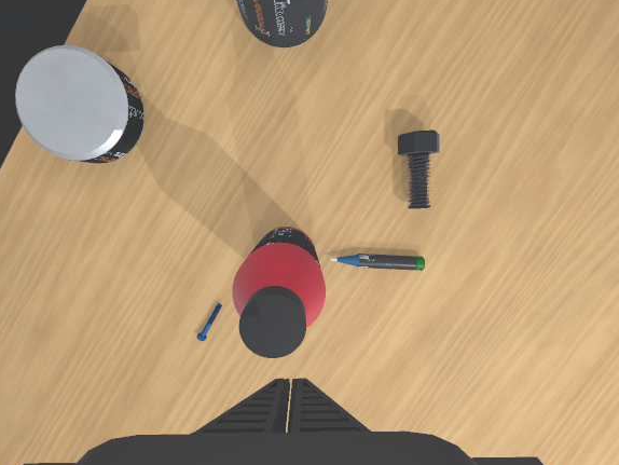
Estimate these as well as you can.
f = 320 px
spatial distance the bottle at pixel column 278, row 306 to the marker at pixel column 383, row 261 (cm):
17.1
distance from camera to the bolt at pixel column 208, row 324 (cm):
29.9
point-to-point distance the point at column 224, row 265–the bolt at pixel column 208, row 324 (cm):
5.7
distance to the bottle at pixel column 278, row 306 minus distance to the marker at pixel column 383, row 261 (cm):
-15.0
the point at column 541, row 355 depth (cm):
32.2
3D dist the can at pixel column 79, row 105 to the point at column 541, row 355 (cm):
47.3
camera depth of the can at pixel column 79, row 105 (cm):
24.5
